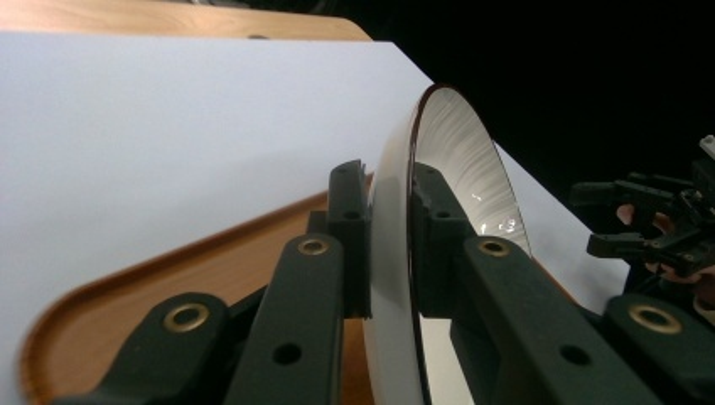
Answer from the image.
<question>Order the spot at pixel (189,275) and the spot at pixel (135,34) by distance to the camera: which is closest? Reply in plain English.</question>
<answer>Pretty sure it's the spot at pixel (189,275).</answer>
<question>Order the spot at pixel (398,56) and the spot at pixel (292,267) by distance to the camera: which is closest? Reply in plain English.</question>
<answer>Pretty sure it's the spot at pixel (292,267).</answer>
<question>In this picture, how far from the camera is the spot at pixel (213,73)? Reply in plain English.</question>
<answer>It's roughly 352 millimeters from the lens.</answer>
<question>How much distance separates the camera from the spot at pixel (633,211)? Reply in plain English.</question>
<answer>The spot at pixel (633,211) sits about 382 millimeters away.</answer>
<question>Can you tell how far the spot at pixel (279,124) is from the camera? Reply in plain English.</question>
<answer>About 348 millimeters from the camera.</answer>
